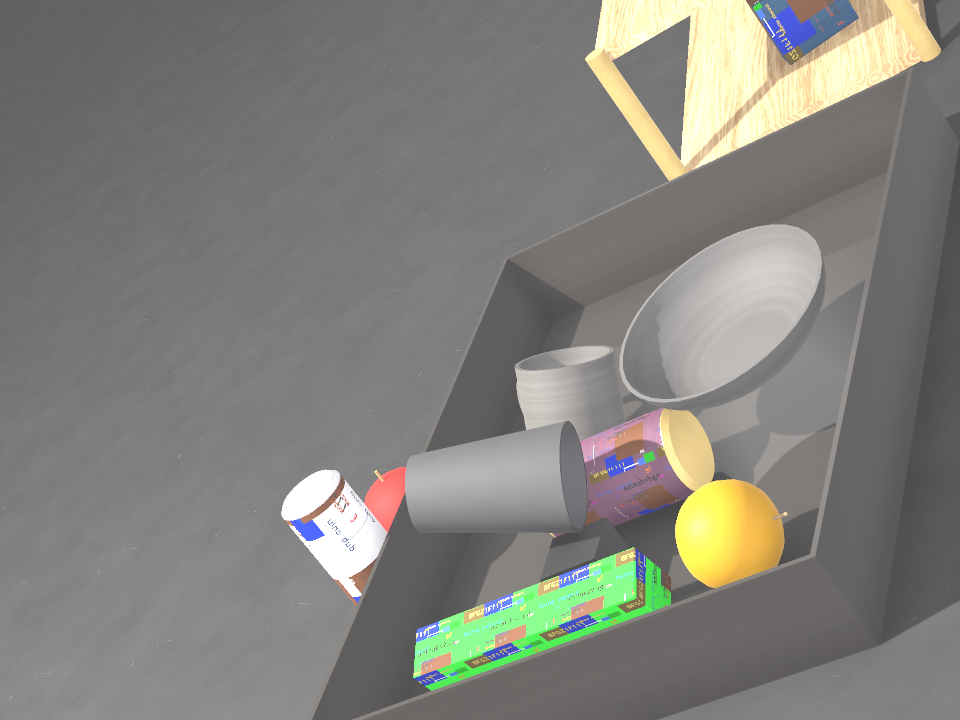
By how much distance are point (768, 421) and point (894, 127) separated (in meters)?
0.317

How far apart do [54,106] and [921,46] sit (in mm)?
2354

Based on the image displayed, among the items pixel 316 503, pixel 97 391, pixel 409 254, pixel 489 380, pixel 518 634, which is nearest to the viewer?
pixel 518 634

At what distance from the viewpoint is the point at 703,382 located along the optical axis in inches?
66.66

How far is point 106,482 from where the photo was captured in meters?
2.446

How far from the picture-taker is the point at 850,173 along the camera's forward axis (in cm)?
192.1

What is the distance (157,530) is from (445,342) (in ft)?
1.091

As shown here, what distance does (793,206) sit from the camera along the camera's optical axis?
1952mm

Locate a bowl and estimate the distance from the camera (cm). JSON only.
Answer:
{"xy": [725, 319], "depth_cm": 173.0}

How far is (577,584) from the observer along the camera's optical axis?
5.177ft

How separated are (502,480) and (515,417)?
35.8 cm

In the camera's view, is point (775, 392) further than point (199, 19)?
No

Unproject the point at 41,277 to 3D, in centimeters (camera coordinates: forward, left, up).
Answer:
(324.9, 60.0, 11.3)

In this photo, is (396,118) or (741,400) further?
(396,118)

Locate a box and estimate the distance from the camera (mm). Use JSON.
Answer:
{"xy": [539, 618], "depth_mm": 1583}

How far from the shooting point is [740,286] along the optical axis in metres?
1.732

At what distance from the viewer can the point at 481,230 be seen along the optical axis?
237.1 centimetres

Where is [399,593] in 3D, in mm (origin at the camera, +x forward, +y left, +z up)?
(1737, 59, -171)

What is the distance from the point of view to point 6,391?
2.920 metres
